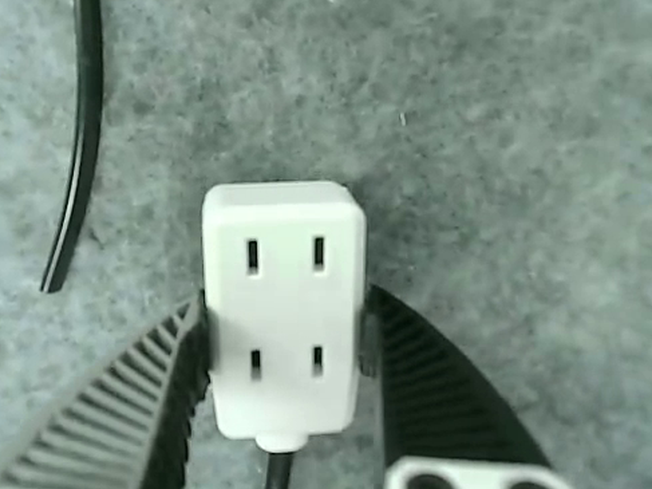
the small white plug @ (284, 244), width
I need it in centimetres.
It measures about 2.6 cm.
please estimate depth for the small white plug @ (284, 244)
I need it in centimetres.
Approximately 10.3 cm.
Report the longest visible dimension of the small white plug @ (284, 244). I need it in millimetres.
51 mm.
